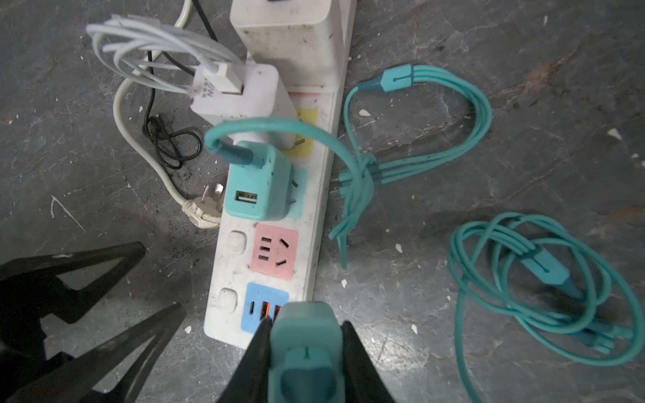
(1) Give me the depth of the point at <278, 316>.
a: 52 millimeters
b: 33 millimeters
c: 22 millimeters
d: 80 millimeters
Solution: d: 80 millimeters
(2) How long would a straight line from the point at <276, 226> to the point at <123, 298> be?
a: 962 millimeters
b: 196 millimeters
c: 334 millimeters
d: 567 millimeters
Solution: b: 196 millimeters
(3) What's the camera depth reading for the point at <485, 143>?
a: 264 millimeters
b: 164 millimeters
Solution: b: 164 millimeters
